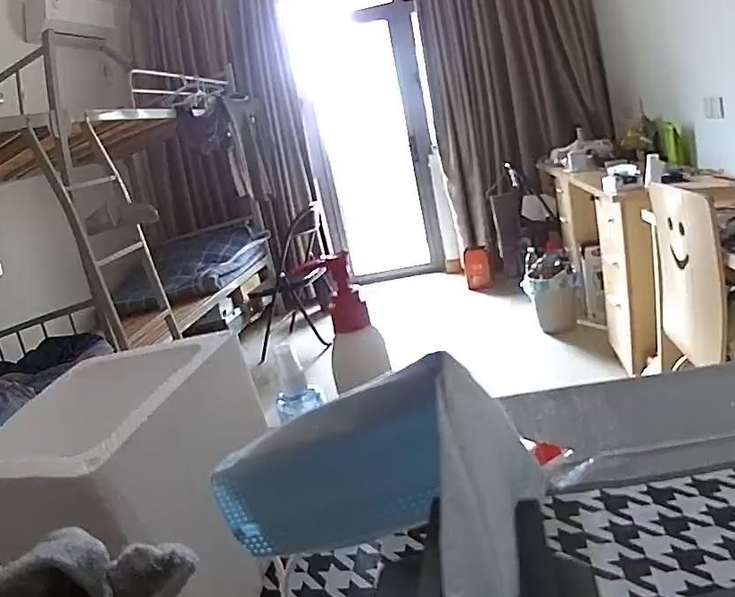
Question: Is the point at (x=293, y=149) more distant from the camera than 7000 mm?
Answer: no

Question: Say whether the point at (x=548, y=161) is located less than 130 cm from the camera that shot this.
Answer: no

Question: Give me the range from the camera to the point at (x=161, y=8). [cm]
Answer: It's roughly 358.2 cm from the lens.

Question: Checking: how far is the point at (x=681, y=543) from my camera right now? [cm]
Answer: I'd estimate 27.8 cm.

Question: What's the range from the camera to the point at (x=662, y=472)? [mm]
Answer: Roughly 349 mm from the viewpoint.

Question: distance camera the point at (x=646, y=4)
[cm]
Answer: About 220.8 cm.

